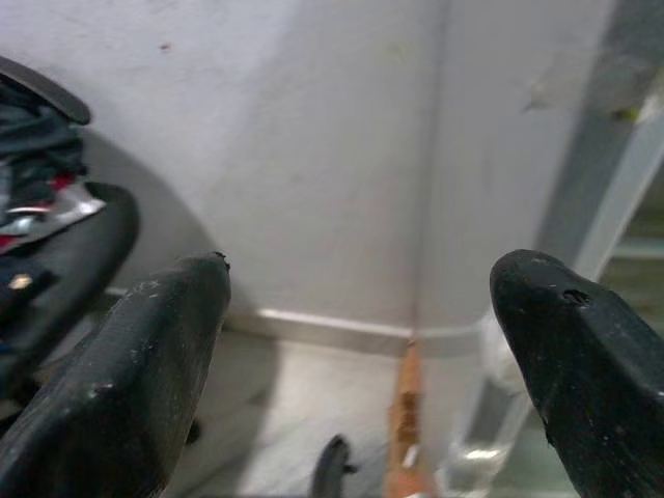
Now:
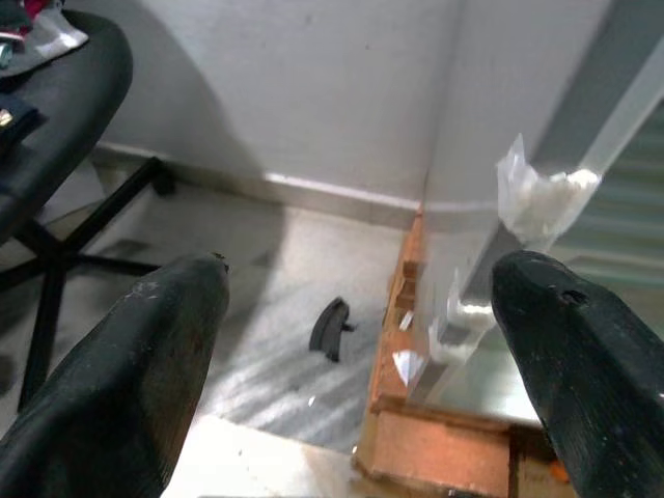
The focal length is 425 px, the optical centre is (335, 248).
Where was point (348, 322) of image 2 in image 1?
[348, 462]
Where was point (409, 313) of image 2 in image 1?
[412, 448]
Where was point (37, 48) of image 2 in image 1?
[58, 216]
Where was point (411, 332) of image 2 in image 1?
[418, 469]
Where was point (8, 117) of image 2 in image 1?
[25, 281]
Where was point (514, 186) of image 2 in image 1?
[496, 347]
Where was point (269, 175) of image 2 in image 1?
[263, 311]
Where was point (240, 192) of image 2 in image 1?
[234, 329]
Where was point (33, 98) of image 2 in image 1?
[49, 260]
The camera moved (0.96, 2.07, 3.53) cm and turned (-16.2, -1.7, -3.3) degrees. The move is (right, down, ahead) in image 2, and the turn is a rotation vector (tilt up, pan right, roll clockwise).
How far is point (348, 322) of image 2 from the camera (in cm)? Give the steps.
Same point in image 1: (348, 462)
Lens distortion: small
Without the rotation = (348, 462) rotated by (16.2, 1.7, 3.3) degrees = (351, 328)
Shift in y = 328 - 322 = 6 px, too small to triangulate
Depth: about 84.8 cm
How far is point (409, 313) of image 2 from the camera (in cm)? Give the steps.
Same point in image 1: (412, 448)
Lens distortion: small
Without the rotation = (412, 448) rotated by (16.2, 1.7, 3.3) degrees = (411, 320)
Shift in y = 320 - 313 = 7 px, too small to triangulate
Depth: about 73.7 cm
